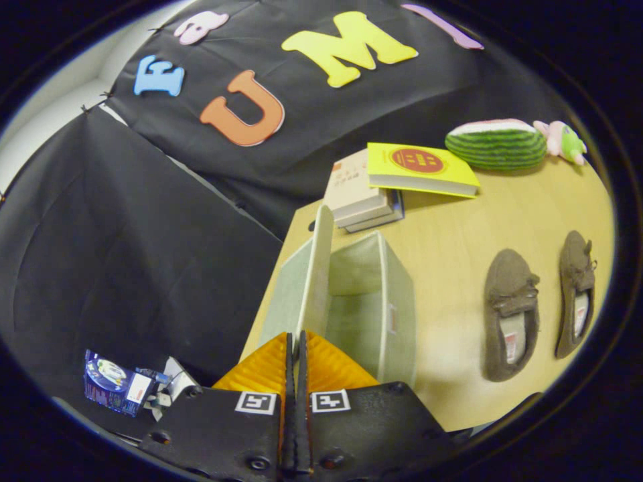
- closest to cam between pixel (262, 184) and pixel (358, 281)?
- pixel (358, 281)
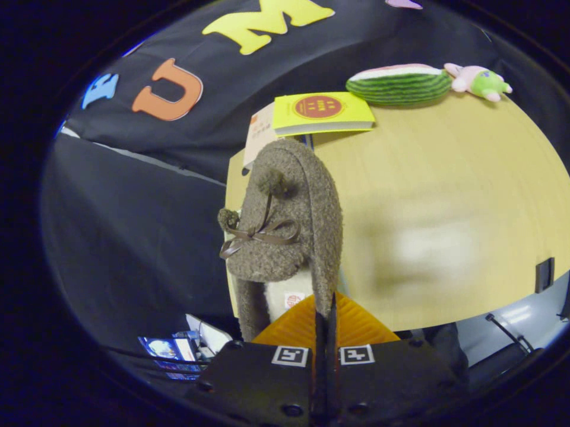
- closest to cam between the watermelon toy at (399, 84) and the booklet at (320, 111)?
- the watermelon toy
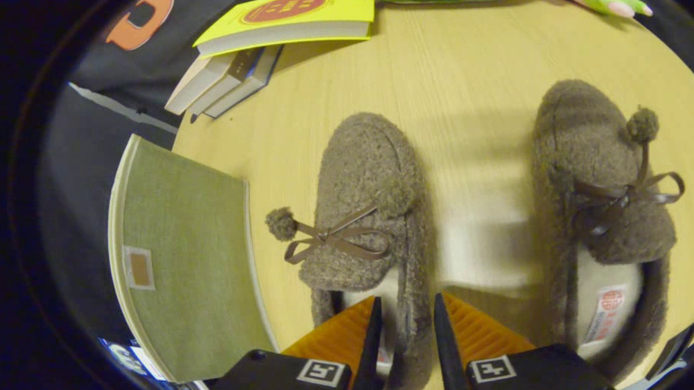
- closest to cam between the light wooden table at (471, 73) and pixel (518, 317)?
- pixel (518, 317)
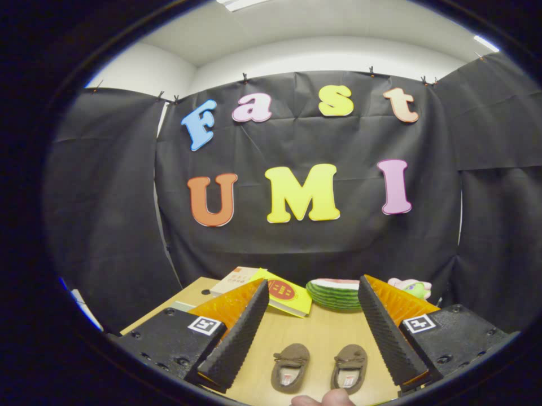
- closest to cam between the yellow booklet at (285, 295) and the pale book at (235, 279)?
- the yellow booklet
